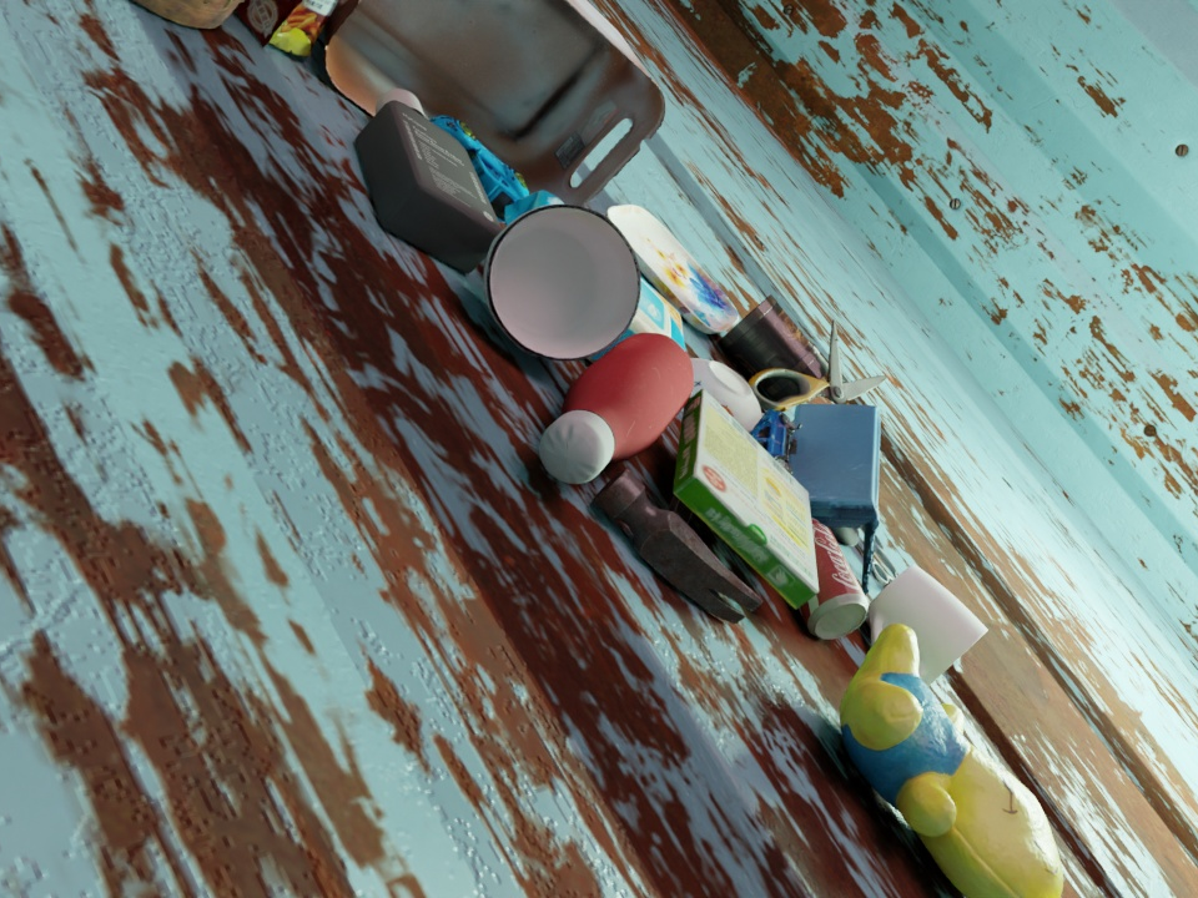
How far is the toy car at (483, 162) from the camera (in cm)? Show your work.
Opposite edges: (442, 114), (514, 216)
True span ~ 10.6 cm
Span in pixels = sqrt((514 - 442)**2 + (216 - 114)**2) = 125 px
Focal length ~ 1150 px
Distance = focal length * true span / span in pixels = 1150 * 10.6 / 125 = 97.5 cm
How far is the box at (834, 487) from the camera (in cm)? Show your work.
Opposite edges: (867, 404), (864, 592)
True span ~ 18.2 cm
Span in pixels = sqrt((867 - 864)**2 + (592 - 404)**2) = 188 px
Distance = focal length * true span / span in pixels = 1150 * 18.2 / 188 = 111.3 cm
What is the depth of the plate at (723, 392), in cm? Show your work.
Opposite edges: (692, 358), (759, 419)
True span ~ 8.9 cm
Span in pixels = sqrt((759 - 692)**2 + (419 - 358)**2) = 91 px
Distance = focal length * true span / span in pixels = 1150 * 8.9 / 91 = 112.5 cm
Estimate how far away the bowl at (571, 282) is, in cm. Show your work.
Opposite edges: (483, 279), (640, 279)
True span ~ 11.8 cm
Span in pixels = 640 - 483 = 157 px
Distance = focal length * true span / span in pixels = 1150 * 11.8 / 157 = 86.4 cm
